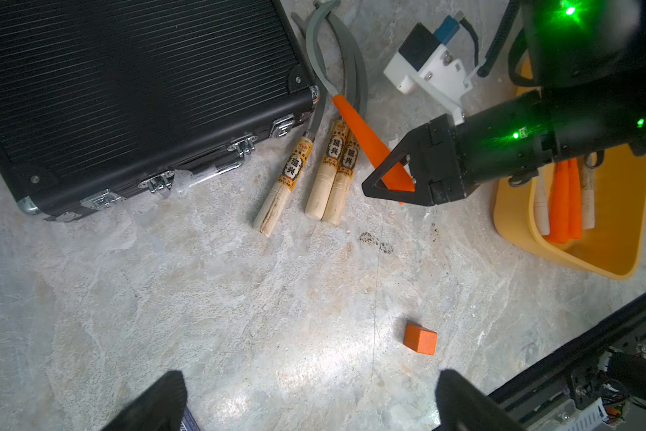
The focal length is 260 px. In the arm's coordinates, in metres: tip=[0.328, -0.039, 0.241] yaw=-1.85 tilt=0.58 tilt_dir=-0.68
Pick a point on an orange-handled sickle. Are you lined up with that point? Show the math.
Orange-handled sickle: at (361, 126)
Where the gripper would land: (262, 288)
Gap right in the picture ≈ 0.104 m
Gap up in the picture ≈ 0.177 m
Picture right, in the arm's axes = (cos(yaw), sin(yaw)) = (cos(-1.85), sin(-1.85)) = (-0.276, -0.961)
Picture up, in the arm's axes = (-sin(yaw), cos(yaw)) = (0.961, -0.276)
Move = gap right * picture right + gap up * picture up = 0.104 * (-0.276, -0.961) + 0.177 * (0.961, -0.276) = (0.141, -0.149) m
Target = tip + move = (0.328, -0.039) + (0.141, -0.149) = (0.469, -0.188) m
Length of the move = sqrt(0.141^2 + (-0.149)^2) = 0.205 m
Lined up (within 0.02 m)? 0.205 >= 0.02, so no
